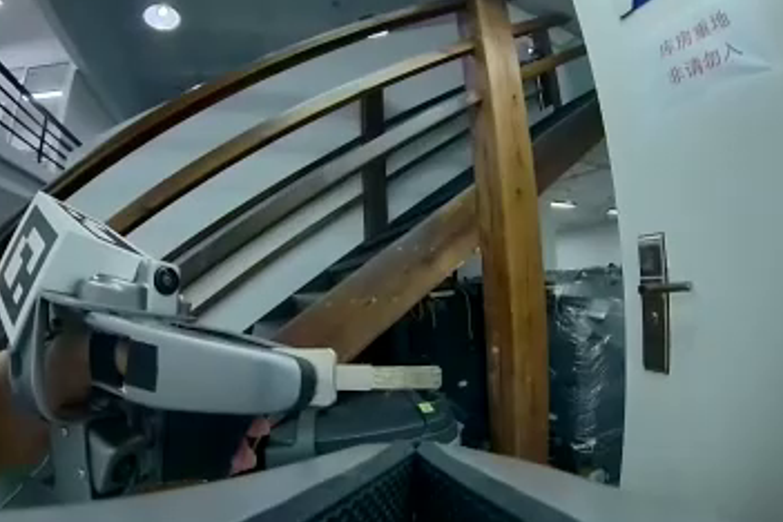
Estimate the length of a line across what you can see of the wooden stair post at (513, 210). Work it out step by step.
Physical span: about 20.1 cm
Endpoints: (477, 214), (535, 209)
Span in pixels = sqrt((535 - 477)^2 + (214 - 209)^2) = 58 px
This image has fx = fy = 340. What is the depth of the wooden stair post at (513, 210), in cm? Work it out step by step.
Depth = focal length * physical span / span in pixels = 340 * 20.1 / 58 = 117.8 cm
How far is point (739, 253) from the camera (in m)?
0.555
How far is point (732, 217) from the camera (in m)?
0.562
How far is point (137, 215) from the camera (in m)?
0.655
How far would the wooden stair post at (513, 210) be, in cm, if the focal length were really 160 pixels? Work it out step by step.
Depth = focal length * physical span / span in pixels = 160 * 20.1 / 58 = 55.4 cm
